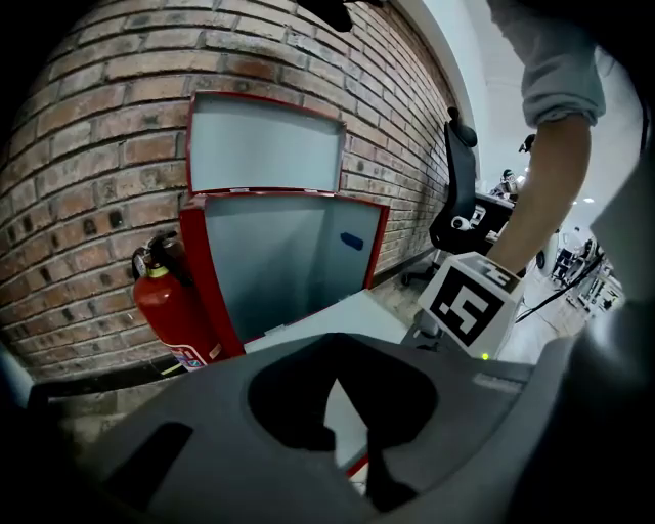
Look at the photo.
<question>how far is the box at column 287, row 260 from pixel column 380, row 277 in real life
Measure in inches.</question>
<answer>Approximately 26.8 inches.</answer>
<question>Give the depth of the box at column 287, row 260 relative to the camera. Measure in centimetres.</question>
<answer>Approximately 41.4 centimetres.</answer>
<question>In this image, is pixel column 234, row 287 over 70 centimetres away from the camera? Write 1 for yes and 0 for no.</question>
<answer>0</answer>
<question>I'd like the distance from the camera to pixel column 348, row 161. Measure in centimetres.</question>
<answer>Approximately 42.6 centimetres.</answer>
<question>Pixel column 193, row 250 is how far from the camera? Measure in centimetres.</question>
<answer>Approximately 12.1 centimetres.</answer>
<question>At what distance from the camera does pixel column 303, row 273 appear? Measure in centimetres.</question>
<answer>Approximately 47.2 centimetres.</answer>
